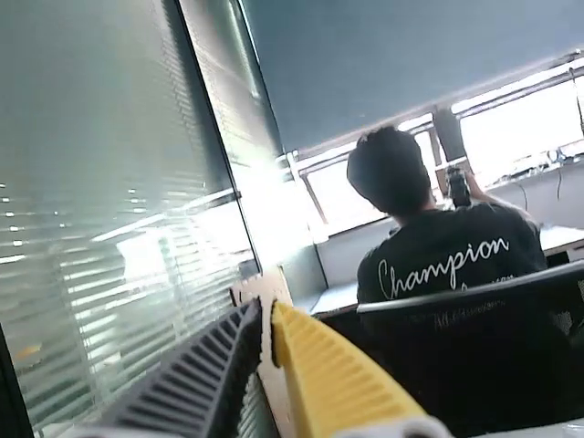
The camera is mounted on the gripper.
Question: Point (6, 124) is how far from the camera?
Answer: Approximately 68 centimetres.

Question: Hey, which is nearer the camera, point (334, 184) or point (562, 254)?
Answer: Pretty sure it's point (562, 254).

Question: Of point (86, 356) and point (192, 141), which is a longer way from the camera?
Answer: Point (192, 141) is farther.

Question: What is the depth value of point (369, 217)?
Answer: Maybe 246 centimetres.

Question: From the viewpoint of this shot, is point (347, 420) under 3 centimetres away? Reply YES or NO.
Answer: NO

